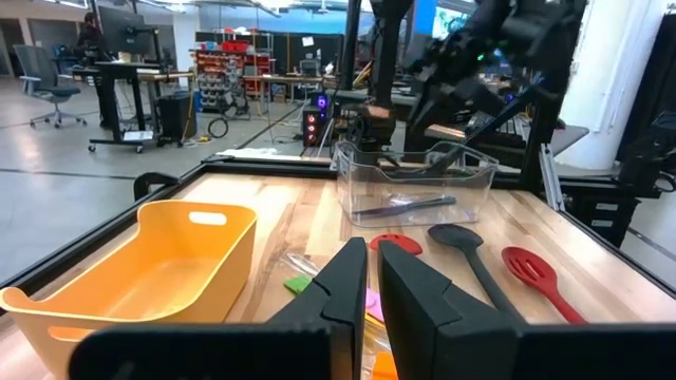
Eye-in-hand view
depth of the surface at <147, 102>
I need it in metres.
3.706 m.

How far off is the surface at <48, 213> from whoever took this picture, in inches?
85.1 in.

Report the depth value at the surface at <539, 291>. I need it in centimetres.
41.1 cm.

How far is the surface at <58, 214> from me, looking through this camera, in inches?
84.7 in.

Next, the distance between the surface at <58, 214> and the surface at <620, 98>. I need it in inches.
180.2 in.

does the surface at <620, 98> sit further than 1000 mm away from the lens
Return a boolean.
True

